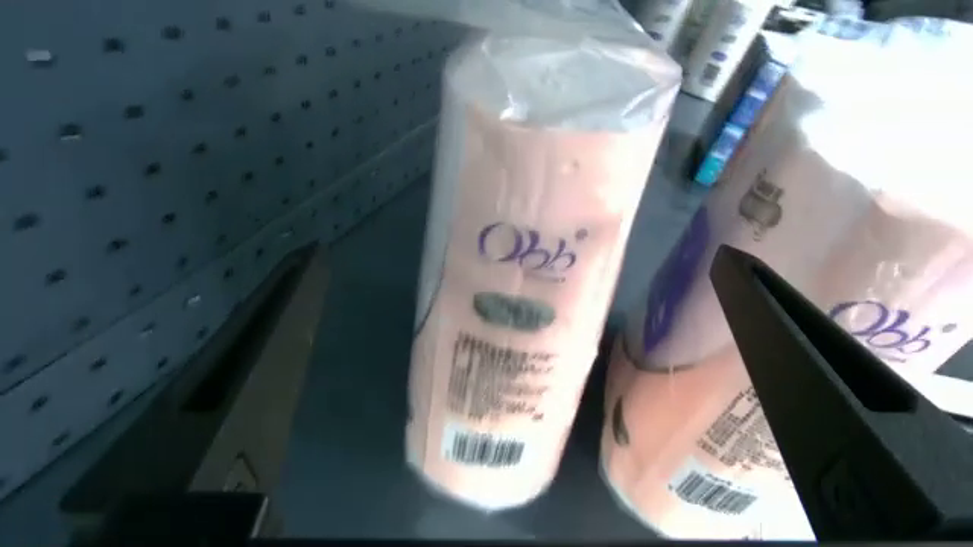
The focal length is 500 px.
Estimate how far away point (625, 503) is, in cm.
25.1
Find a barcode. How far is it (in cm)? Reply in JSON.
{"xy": [704, 493], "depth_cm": 20.4}
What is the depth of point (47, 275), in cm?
18.7
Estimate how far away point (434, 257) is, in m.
0.155
